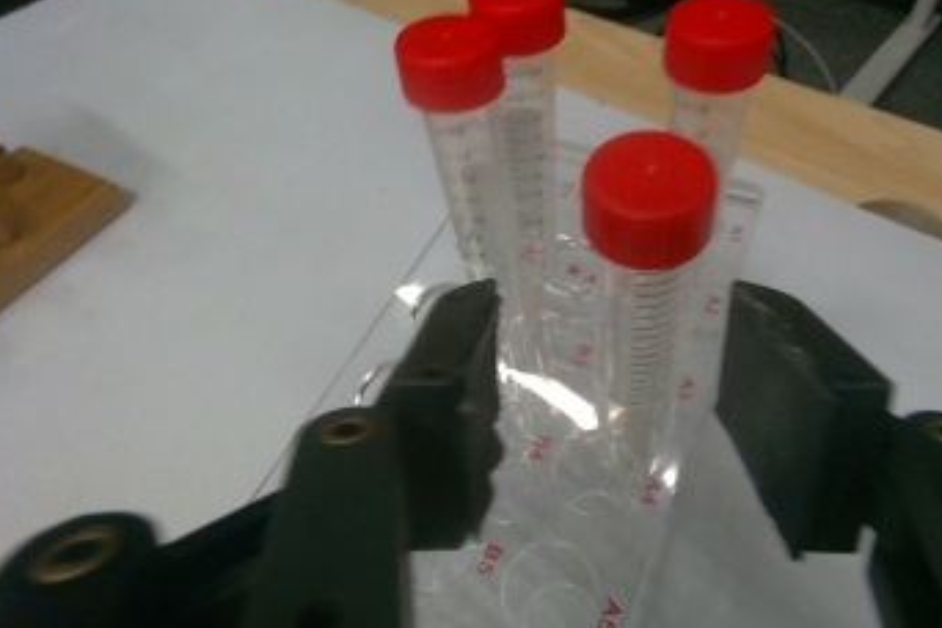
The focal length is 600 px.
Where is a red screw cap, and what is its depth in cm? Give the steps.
Position in the image: (450, 42)
Opposite edges: (400, 70), (498, 56)
Size in the image = sqrt((498 - 400)**2 + (70 - 56)**2) = 99 px
Physical size ~ 1.9 cm
Distance from the camera = focal length * physical size / size in the image = 600 * 1.9 / 99 = 11.5 cm
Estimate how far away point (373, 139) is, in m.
0.302
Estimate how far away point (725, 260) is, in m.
0.242
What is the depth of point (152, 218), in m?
0.277
